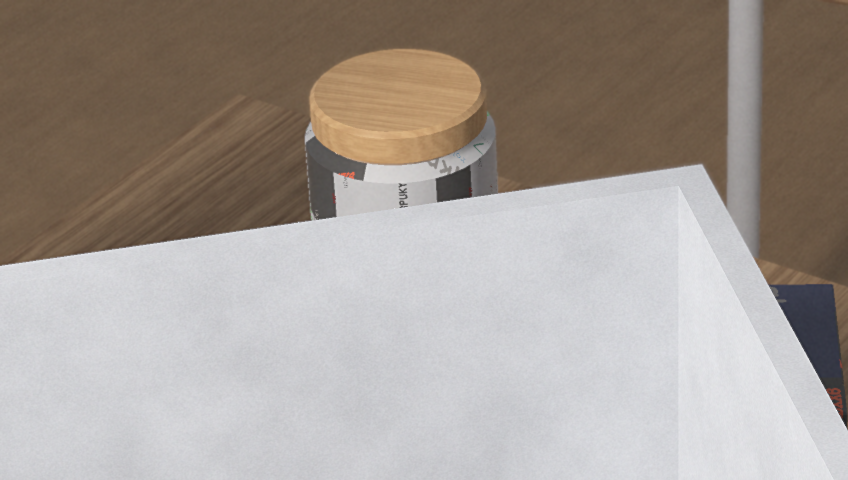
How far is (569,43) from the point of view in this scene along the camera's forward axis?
3182 millimetres

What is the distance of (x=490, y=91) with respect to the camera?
310.2 centimetres

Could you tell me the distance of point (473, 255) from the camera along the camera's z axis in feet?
3.010

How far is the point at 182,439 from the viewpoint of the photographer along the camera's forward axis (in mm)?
933

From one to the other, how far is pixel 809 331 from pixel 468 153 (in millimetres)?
148

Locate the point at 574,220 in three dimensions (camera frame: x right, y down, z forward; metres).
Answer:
(0.047, -0.006, 0.918)

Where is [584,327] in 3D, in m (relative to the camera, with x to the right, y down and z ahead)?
(0.052, 0.028, 0.941)

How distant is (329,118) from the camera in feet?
3.675

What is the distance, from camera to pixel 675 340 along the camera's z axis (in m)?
0.951

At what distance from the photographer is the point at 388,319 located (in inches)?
36.38

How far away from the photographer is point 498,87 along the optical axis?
3.108m

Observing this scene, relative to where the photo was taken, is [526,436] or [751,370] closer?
[751,370]

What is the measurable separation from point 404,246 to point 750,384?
0.394 ft

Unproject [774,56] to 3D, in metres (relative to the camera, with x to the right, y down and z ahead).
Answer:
(0.378, -0.198, 3.136)

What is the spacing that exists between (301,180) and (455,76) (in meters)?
0.228

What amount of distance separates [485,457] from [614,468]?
46 mm

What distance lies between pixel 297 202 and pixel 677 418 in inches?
15.97

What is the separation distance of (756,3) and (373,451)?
57.77 inches

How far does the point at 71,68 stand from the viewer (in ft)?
10.459

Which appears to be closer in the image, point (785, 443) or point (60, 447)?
point (785, 443)
